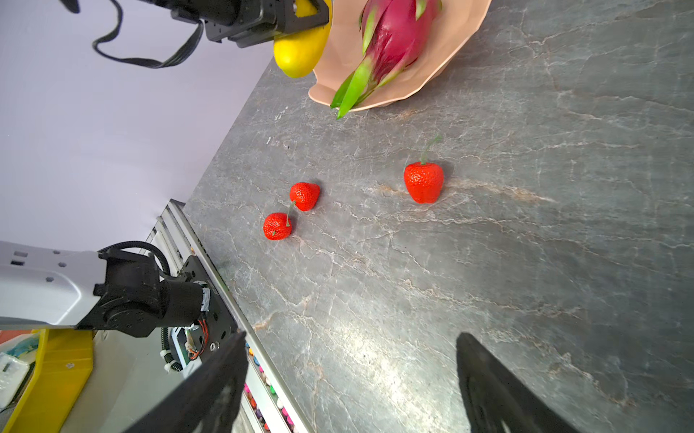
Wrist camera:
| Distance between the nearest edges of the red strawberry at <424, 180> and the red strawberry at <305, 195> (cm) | 13.1 centimetres |
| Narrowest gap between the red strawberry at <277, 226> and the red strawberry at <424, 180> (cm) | 16.6 centimetres |
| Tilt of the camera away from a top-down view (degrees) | 37 deg |
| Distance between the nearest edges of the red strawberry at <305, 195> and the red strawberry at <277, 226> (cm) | 2.1 centimetres |
